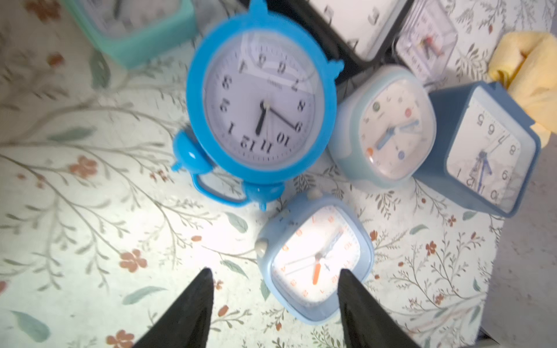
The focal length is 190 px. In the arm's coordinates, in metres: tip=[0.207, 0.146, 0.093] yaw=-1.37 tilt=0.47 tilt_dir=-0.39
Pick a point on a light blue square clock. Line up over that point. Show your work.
Light blue square clock: pixel (316, 258)
Where the gripper would land: (251, 221)
Offset right in the image ≈ 0.058 m
Offset up in the image ≈ -0.031 m
Image right, in the arm's axes = (cos(yaw), sin(yaw)) = (cos(-1.37), sin(-1.37)) = (0.199, -0.980)
Image up, in the arm's axes = (-sin(yaw), cos(yaw)) = (0.980, 0.199)
Move = offset right · image right + offset up · image up = 0.058 · (0.199, -0.980) + (-0.031) · (0.980, 0.199) = (-0.019, -0.063) m
Goal = tip + move = (0.207, 0.146) + (-0.019, -0.063) = (0.188, 0.083) m
Length of the move = √((-0.019)² + (-0.063)²) = 0.066 m
Lined up already (within 0.02 m)? 0.066 ≥ 0.02, so no
